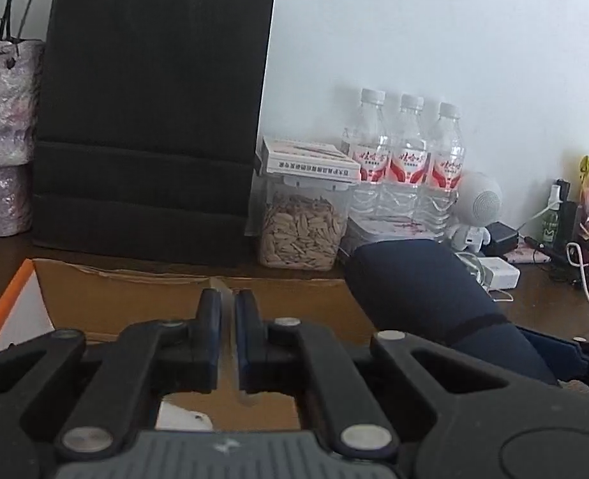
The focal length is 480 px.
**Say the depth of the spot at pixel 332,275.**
23.4 inches

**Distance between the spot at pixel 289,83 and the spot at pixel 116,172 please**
10.4 inches

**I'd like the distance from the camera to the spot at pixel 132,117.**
19.3 inches

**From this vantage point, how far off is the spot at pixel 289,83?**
24.4 inches

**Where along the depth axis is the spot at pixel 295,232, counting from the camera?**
22.3 inches

